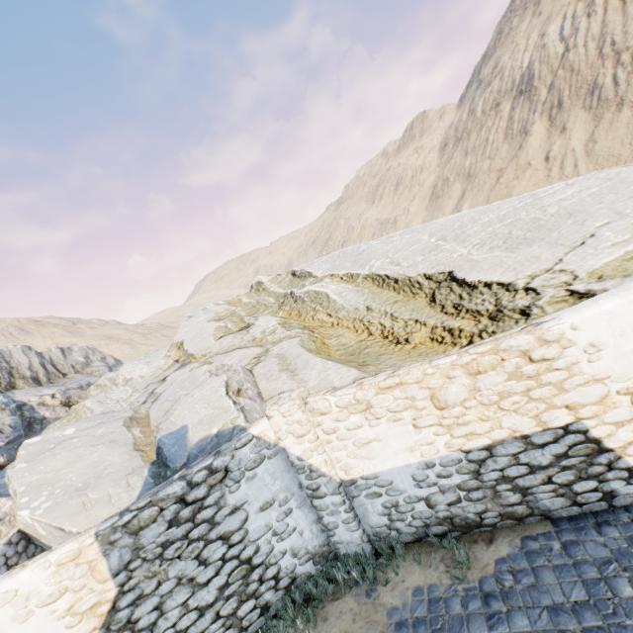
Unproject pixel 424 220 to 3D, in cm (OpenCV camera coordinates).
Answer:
(1813, -1614, 5297)

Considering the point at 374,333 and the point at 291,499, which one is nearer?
the point at 291,499

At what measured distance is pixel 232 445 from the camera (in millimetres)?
5449

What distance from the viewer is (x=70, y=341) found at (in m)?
58.3

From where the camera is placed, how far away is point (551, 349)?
4406 millimetres

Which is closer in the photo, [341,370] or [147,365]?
[341,370]

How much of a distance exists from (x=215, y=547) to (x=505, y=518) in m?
4.76

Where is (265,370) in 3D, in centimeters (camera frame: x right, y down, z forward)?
(-148, 157, 923)

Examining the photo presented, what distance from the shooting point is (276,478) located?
564 centimetres

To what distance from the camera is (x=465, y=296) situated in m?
7.87

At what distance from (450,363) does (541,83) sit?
174 feet

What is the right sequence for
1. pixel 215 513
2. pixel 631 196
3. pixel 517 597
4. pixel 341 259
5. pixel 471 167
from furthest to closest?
pixel 471 167, pixel 341 259, pixel 631 196, pixel 215 513, pixel 517 597

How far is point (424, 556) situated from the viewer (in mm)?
5254

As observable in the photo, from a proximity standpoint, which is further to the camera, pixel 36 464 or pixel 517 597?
pixel 36 464

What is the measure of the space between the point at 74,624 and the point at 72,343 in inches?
2619

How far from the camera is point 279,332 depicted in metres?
10.9

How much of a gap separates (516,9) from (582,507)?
88.3 m

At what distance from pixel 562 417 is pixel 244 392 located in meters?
6.16

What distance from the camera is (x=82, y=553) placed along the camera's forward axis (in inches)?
183

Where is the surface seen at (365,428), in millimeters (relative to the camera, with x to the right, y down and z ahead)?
(824, 1890, 5328)

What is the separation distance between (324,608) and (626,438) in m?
5.26

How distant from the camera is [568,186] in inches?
342

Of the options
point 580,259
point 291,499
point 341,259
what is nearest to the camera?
point 291,499
